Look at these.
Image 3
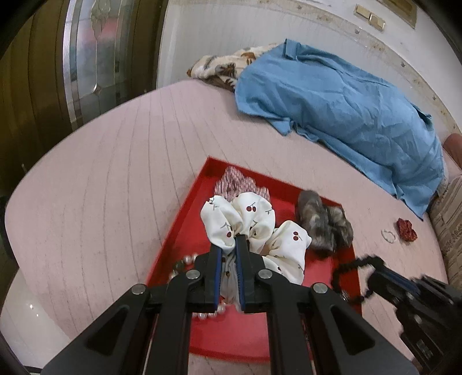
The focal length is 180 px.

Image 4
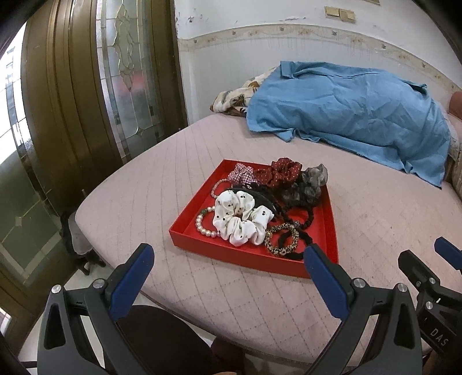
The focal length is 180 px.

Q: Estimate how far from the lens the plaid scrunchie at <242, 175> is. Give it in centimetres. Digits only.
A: 35.4
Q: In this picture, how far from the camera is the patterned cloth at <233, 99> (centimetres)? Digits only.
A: 76.9
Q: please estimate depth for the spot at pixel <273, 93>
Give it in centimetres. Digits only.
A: 68.8
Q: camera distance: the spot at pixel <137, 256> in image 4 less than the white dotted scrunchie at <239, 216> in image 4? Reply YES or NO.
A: YES
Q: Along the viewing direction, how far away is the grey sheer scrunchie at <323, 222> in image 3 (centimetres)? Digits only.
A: 19.7
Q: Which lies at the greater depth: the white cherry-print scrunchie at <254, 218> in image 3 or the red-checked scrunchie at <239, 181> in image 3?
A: red-checked scrunchie
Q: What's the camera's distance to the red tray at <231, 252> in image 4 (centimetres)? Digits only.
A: 21.9
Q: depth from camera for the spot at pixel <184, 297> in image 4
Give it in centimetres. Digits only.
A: 20.5
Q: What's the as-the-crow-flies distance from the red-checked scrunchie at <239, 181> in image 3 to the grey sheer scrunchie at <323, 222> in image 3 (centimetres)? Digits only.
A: 12.2
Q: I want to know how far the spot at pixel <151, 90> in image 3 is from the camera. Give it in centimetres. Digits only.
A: 87.2
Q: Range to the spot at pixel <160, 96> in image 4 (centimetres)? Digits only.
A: 94.7
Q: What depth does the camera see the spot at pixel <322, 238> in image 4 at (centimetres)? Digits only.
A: 25.9
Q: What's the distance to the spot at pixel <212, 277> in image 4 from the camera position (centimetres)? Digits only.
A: 22.6
